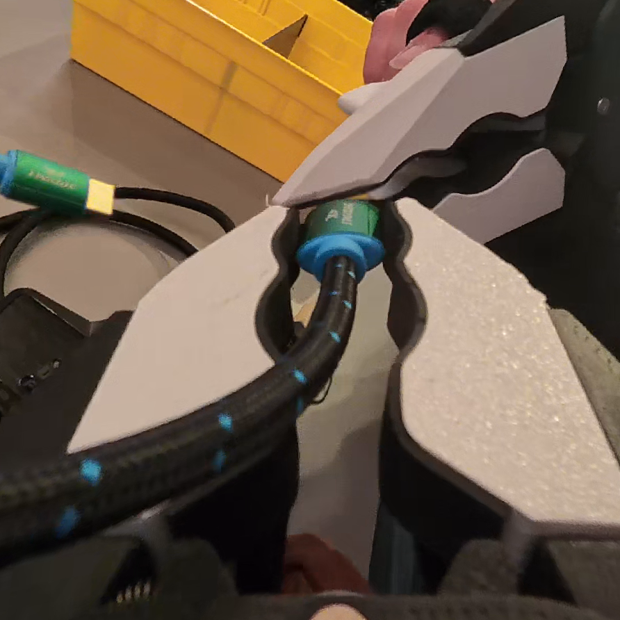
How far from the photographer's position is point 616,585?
58mm

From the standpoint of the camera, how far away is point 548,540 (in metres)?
0.063

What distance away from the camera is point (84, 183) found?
0.208 m

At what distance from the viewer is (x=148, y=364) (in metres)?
0.085

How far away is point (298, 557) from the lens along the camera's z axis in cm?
27.0

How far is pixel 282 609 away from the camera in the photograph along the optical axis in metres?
0.055

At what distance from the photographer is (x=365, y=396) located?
36.6 cm

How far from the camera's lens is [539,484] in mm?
67

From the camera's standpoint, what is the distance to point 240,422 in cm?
7.3
